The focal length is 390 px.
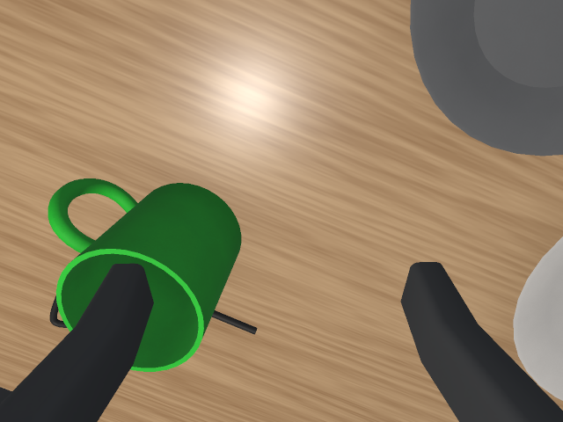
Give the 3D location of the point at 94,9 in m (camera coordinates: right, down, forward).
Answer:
(-0.117, -0.126, 0.241)

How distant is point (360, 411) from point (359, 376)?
1.70 inches

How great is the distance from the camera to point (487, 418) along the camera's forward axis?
0.273ft

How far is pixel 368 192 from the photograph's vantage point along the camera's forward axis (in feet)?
0.886

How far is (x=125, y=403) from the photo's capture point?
39.4cm

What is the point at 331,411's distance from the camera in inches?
14.32

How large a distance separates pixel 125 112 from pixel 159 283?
0.129m

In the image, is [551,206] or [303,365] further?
[303,365]

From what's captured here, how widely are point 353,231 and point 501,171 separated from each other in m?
0.105

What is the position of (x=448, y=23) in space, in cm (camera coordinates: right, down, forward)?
(9.1, -10.3, 21.2)

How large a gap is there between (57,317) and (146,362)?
0.570ft

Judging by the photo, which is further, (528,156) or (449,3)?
(528,156)

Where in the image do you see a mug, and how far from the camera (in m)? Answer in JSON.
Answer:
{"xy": [163, 238], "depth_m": 0.213}

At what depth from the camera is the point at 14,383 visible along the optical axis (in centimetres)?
40.2

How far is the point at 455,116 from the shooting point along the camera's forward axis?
22.5 centimetres

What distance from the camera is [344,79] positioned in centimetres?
24.1

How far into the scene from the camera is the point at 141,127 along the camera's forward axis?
270 millimetres
